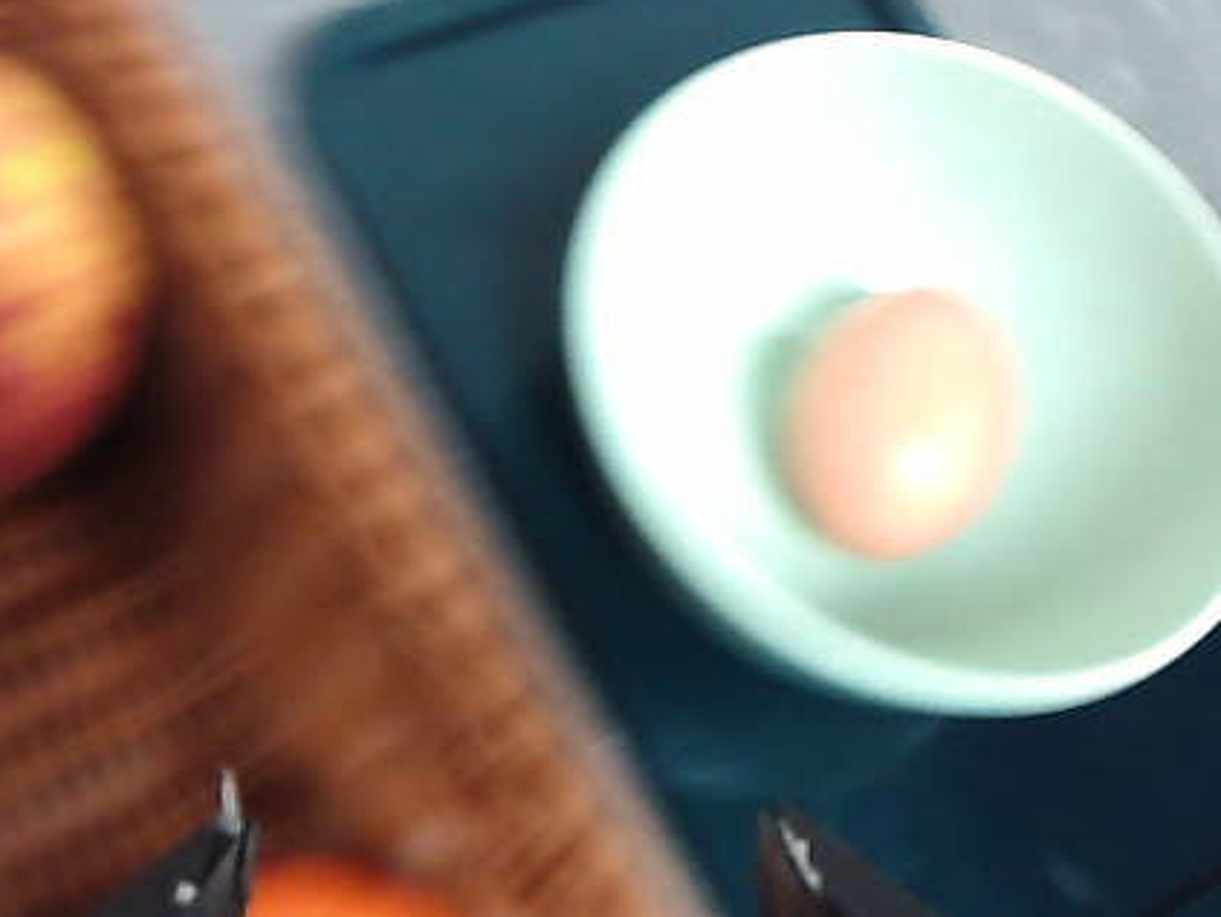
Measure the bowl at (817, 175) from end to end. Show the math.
Real span ≈ 14.0 cm
Endpoints: (682, 84), (1170, 660)
Span in the image = √((1170 - 682)² + (660 - 84)²) = 755 px
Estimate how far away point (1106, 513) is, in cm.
27.4
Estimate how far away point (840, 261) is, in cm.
30.5
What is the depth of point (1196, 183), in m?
0.351
